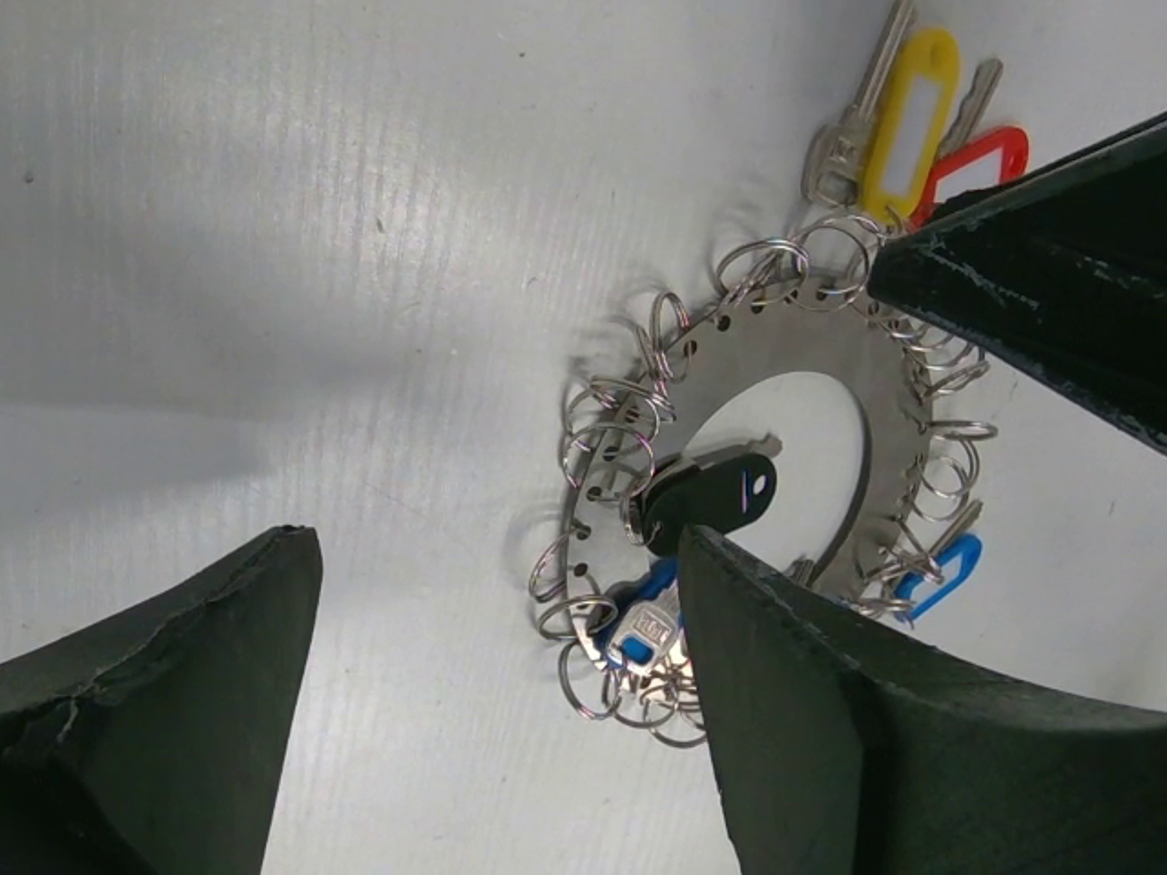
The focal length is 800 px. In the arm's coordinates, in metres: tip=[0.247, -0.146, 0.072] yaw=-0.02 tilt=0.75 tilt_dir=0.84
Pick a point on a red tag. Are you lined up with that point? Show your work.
Red tag: pixel (989, 163)
Where the gripper would land if lowered vertically: (404, 476)
Gap right in the image ~ 0.179 m
Gap up in the image ~ 0.069 m
Image right, in the arm's axes = (cos(yaw), sin(yaw)) = (cos(-0.02), sin(-0.02)) = (1.000, -0.020)
Image up, in the arm's axes = (-sin(yaw), cos(yaw)) = (0.020, 1.000)
Move = gap right * image right + gap up * image up = 0.179 * (1.000, -0.020) + 0.069 * (0.020, 1.000) = (0.180, 0.065) m
Target = tip + move = (0.247, -0.146) + (0.180, 0.065) = (0.427, -0.081) m
Length of the move = sqrt(0.180**2 + 0.065**2) = 0.191 m
Lined up (within 0.02 m)? 0.191 >= 0.02, so no
